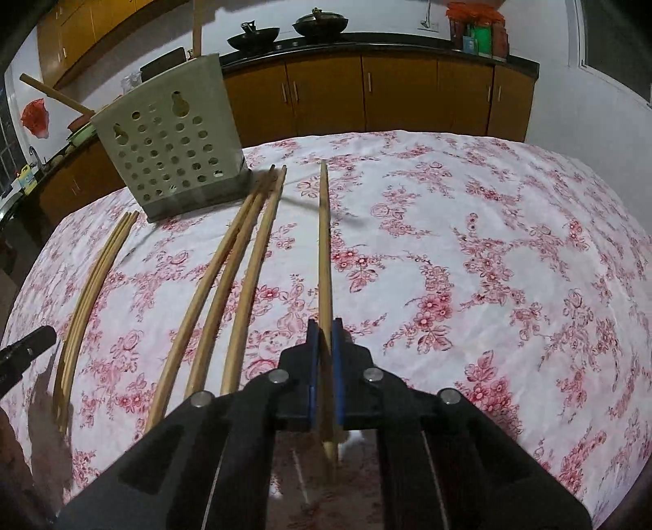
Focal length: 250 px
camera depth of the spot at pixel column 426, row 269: 15.5 centimeters
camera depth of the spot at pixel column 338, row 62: 95.2 centimeters
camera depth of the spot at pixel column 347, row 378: 8.1 centimeters
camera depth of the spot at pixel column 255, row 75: 98.0 centimeters
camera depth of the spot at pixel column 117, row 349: 13.5 centimeters
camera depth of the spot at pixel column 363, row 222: 19.2 centimeters
